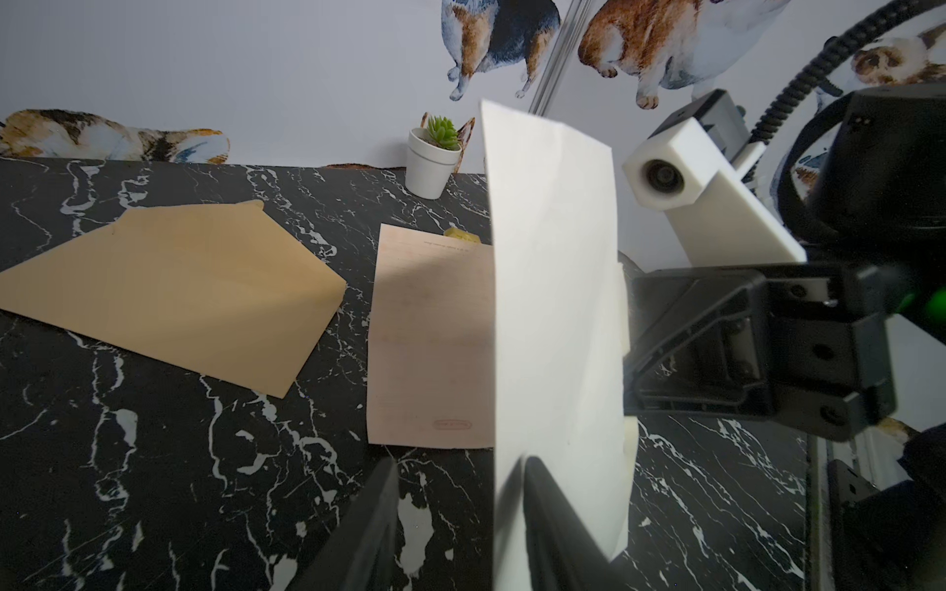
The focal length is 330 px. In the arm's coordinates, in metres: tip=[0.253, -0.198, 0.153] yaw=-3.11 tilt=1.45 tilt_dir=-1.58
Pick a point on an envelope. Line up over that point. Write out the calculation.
Envelope: pixel (195, 286)
Spot straight below the gripper: (463, 474)
Gap right in the image ≈ -0.195 m
Gap up in the image ≈ 0.184 m
Image right, in the arm's axes = (cos(yaw), sin(yaw)) = (cos(-3.11), sin(-3.11)) = (-1.000, -0.032)
Image up, in the arm's axes = (-sin(yaw), cos(yaw)) = (0.032, -1.000)
Move = gap right × image right + gap up × image up = -0.195 × (-1.000, -0.032) + 0.184 × (0.032, -1.000) = (0.201, -0.178) m
New position = tip + move = (0.253, -0.198) + (0.201, -0.178) = (0.454, -0.376) m
Distance to move = √(0.201² + (-0.178)²) = 0.268 m
Lined up already (within 0.02 m)? 0.268 ≥ 0.02, so no
